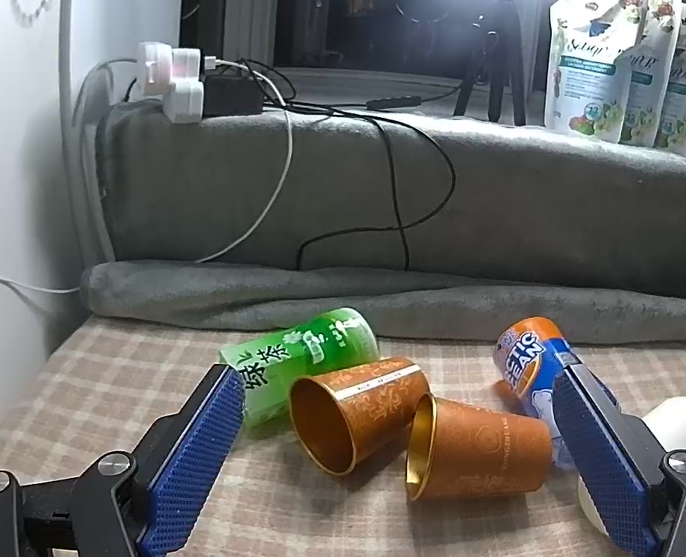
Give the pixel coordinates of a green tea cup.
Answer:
(300, 370)

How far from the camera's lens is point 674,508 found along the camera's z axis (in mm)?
58

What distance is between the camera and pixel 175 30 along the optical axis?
627mm

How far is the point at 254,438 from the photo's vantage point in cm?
32.0

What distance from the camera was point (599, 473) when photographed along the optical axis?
0.258 ft

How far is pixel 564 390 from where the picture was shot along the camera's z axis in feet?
0.34

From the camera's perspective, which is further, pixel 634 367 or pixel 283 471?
pixel 634 367

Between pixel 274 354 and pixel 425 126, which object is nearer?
pixel 274 354

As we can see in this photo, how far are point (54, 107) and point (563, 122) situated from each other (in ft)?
1.95

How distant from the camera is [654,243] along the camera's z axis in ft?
1.37

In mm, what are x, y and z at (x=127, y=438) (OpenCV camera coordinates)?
(-165, 121, 307)

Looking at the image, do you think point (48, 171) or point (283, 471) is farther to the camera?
point (48, 171)

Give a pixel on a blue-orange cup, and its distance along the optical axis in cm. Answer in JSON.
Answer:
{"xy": [532, 366], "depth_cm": 32.4}

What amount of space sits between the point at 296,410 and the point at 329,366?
41 mm

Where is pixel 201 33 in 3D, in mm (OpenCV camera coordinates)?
(-350, -564, 938)

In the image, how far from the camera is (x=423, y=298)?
1.398 feet

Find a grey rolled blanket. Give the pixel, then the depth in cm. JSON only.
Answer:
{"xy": [431, 303], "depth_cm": 42.3}

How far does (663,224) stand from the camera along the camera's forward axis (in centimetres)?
40.5

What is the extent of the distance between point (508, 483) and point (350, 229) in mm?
264

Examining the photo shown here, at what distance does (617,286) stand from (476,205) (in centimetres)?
19.6
